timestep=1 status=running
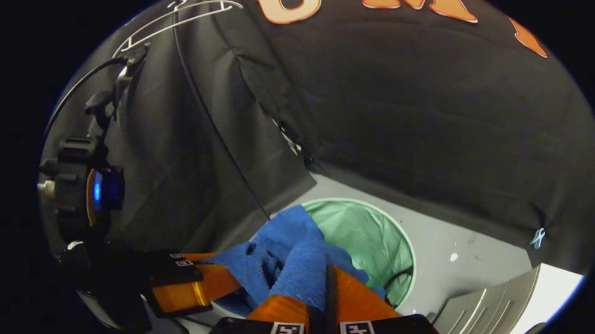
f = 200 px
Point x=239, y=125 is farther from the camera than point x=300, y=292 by 74.4 cm.
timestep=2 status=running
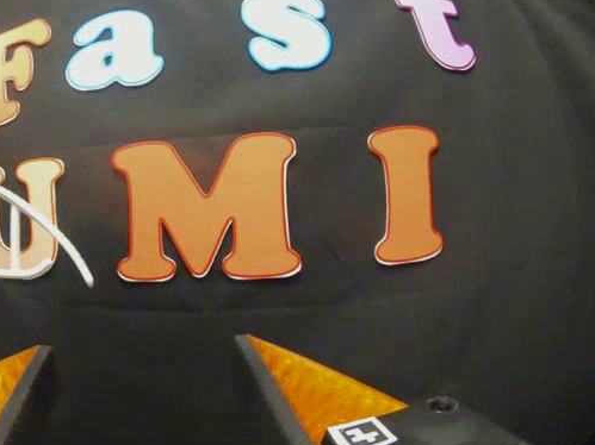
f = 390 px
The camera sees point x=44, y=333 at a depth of 73.9 cm.
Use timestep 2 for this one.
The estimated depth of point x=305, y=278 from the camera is 76.5 cm.
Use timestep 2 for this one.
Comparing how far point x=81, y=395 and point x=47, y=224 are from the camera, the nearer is point x=47, y=224.
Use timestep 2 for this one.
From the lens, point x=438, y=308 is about 78.3 cm away.
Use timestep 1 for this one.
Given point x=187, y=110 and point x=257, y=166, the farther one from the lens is point x=257, y=166.
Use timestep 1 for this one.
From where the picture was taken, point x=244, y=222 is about 95.6 cm away.
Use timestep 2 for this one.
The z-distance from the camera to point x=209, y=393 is 75.6 cm.
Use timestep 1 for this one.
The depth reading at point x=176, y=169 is 70.0 cm.
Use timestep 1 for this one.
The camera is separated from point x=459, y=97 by 41.1 cm.
